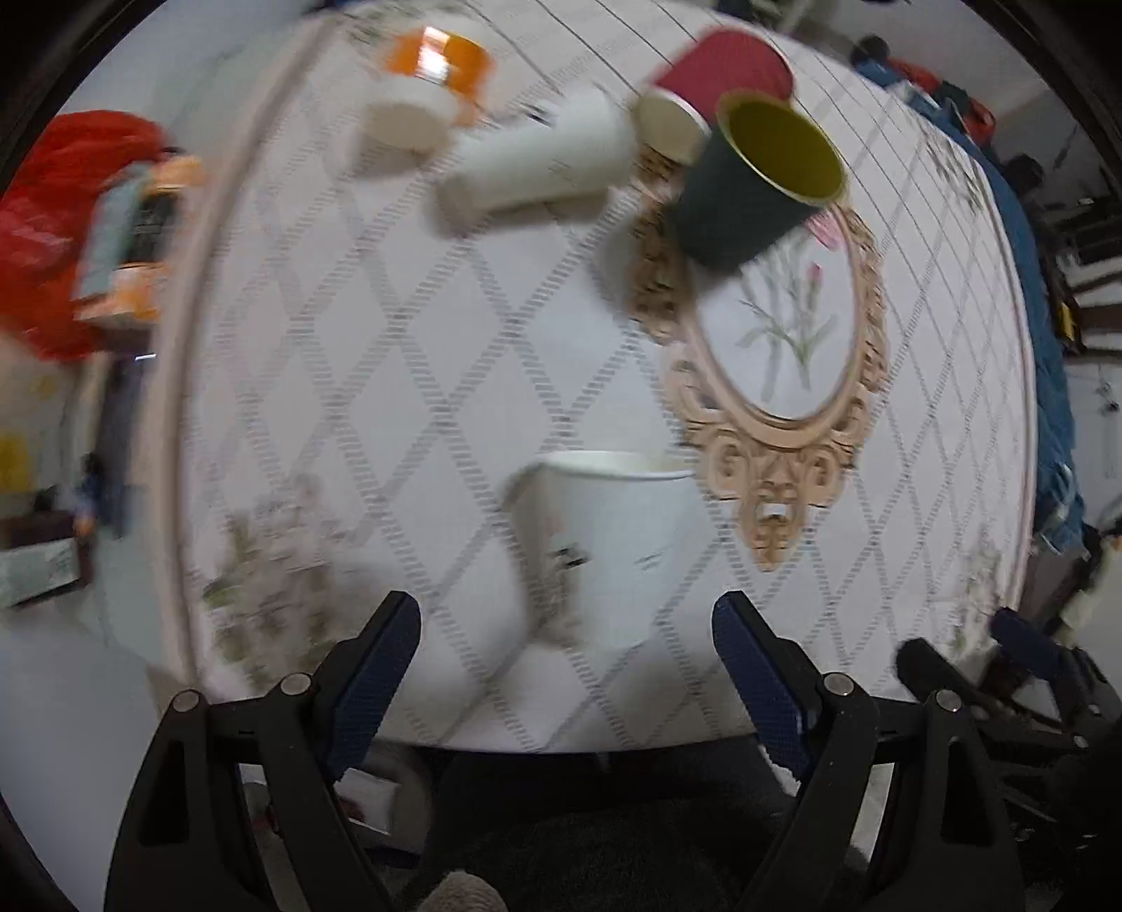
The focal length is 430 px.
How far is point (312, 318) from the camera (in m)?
0.222
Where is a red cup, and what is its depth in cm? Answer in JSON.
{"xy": [675, 112], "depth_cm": 18.1}
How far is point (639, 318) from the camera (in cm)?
23.9
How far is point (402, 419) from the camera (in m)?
0.231
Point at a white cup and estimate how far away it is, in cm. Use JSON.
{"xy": [609, 511], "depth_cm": 17.5}
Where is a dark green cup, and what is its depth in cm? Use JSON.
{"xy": [722, 198], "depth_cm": 16.7}
